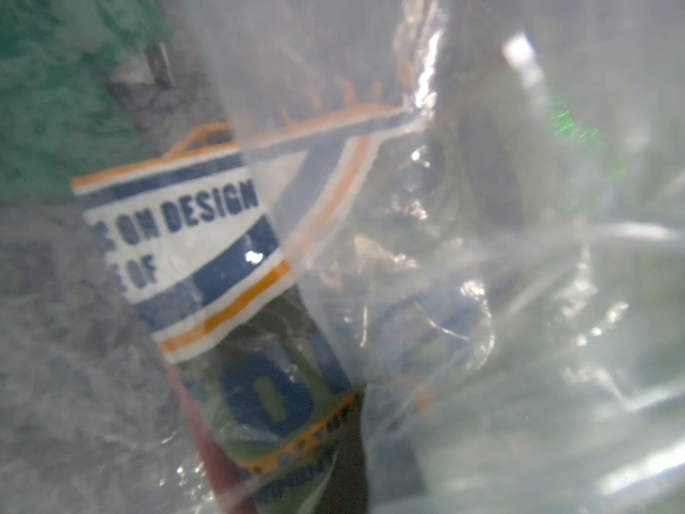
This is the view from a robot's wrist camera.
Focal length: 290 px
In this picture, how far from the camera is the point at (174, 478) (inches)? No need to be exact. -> 4 in
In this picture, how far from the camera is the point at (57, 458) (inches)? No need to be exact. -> 4 in
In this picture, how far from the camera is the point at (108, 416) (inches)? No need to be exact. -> 4 in
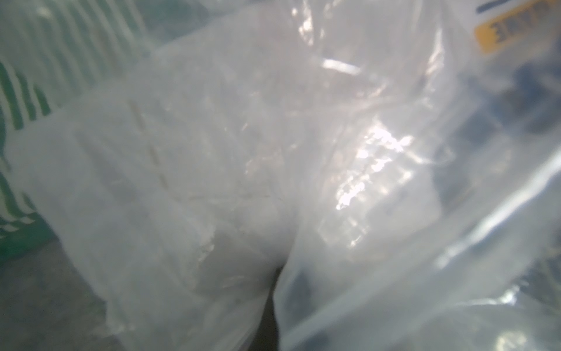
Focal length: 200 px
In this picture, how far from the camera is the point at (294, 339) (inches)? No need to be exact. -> 4 in
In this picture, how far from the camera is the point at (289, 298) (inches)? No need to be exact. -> 4 in
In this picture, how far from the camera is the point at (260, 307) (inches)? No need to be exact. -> 4 in
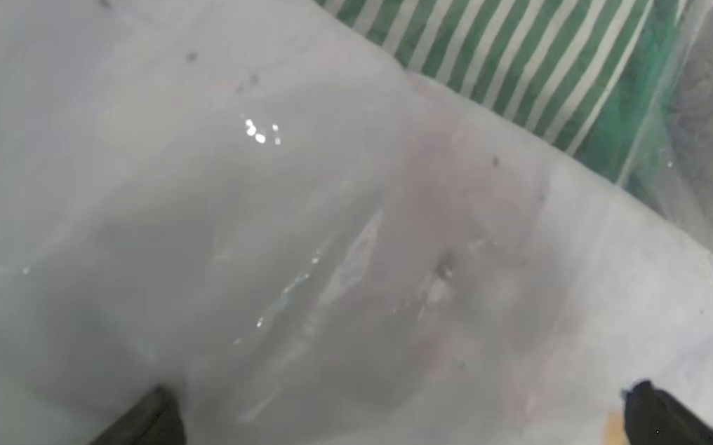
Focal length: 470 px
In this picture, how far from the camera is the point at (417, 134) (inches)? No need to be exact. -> 4 in
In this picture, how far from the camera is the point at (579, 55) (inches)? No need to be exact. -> 5 in
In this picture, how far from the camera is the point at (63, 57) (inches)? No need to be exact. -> 3 in
